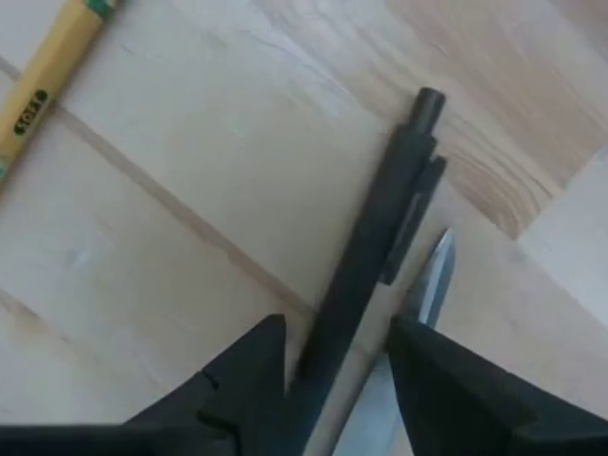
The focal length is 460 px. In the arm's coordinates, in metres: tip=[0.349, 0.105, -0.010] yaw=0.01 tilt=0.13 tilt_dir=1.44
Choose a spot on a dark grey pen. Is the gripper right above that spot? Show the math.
Dark grey pen: pixel (372, 252)
Spot straight below the gripper: (336, 326)
Gap right in the picture: about 0.008 m
Gap up in the picture: about 0.018 m
Picture right, in the arm's axes = (cos(yaw), sin(yaw)) = (cos(0.01), sin(0.01)) = (1.000, 0.010)
Picture up, in the arm's axes = (-sin(yaw), cos(yaw)) = (-0.010, 1.000)
Move = gap right * picture right + gap up * picture up = 0.008 * (1.000, 0.010) + 0.018 * (-0.010, 1.000) = (0.008, 0.018) m
Goal = tip + move = (0.349, 0.105) + (0.008, 0.018) = (0.357, 0.123) m
Length of the move = sqrt(0.008^2 + 0.018^2) = 0.01970 m
Lined up (within 0.02 m)? 0.01970 < 0.02, so yes
